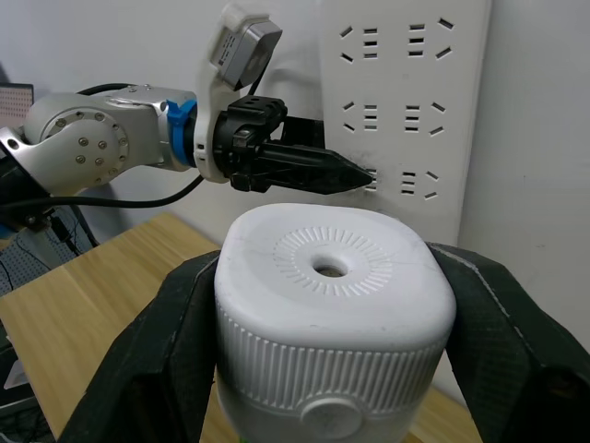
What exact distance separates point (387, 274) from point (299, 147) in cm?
16.4

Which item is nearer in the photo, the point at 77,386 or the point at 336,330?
the point at 336,330

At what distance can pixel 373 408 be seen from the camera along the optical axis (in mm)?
73

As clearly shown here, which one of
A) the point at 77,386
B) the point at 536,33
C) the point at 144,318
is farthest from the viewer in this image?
the point at 77,386

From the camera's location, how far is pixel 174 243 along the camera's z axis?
0.59m

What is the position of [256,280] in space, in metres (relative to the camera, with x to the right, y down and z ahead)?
(-0.009, 0.013, 0.076)

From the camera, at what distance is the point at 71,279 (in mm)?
556

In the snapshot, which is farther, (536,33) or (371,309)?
(536,33)

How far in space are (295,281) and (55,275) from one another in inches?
24.99

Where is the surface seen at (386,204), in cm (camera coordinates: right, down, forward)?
(6.2, -1.1, 24.7)

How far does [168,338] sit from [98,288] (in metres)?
0.55

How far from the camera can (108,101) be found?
23.9cm

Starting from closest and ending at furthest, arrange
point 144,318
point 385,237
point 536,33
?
point 144,318 → point 385,237 → point 536,33

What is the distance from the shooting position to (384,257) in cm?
9.2

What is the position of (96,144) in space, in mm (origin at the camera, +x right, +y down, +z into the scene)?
(-131, -50, 231)

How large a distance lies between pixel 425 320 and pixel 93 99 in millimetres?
251

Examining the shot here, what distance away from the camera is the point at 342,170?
0.756 ft

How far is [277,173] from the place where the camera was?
0.791 ft

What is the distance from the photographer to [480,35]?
178 mm

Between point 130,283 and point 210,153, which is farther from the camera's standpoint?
point 130,283

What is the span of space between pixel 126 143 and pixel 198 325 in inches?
8.38

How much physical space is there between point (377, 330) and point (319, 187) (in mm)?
178

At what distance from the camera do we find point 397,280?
8.2cm
